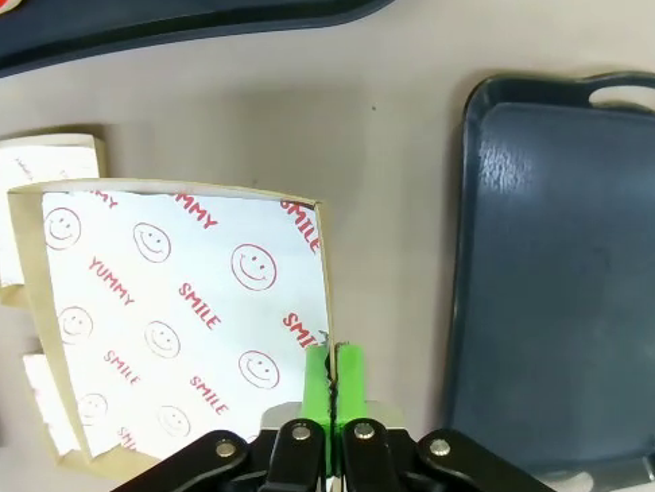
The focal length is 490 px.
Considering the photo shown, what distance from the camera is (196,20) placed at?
0.324 metres

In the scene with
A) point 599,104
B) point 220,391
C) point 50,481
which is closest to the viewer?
point 220,391

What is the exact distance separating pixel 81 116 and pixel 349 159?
0.717 feet

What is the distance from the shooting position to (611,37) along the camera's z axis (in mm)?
311

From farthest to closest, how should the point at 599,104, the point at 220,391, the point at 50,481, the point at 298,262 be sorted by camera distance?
1. the point at 50,481
2. the point at 599,104
3. the point at 220,391
4. the point at 298,262

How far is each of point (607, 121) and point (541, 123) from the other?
5.8 cm

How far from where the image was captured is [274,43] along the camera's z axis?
32.9cm

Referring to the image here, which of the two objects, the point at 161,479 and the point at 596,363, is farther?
the point at 596,363

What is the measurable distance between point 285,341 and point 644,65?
1.166 ft

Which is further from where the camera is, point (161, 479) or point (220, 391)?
point (220, 391)

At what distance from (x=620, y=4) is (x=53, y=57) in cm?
45.5

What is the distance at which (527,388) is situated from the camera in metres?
0.398

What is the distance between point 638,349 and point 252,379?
1.259 feet

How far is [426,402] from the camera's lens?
0.413 meters

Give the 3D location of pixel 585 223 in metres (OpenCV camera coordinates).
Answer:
(0.205, -0.018, 0.351)

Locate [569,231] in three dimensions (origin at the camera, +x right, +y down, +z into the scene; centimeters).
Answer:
(19.1, -1.2, 35.4)

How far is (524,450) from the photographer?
421 mm

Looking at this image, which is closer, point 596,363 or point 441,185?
point 441,185

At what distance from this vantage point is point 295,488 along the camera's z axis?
85mm

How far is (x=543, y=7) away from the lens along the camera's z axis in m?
0.309

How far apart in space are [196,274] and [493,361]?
0.306 meters

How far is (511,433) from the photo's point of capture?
414 mm

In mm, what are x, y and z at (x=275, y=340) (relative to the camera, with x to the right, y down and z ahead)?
(-18, 32, 163)
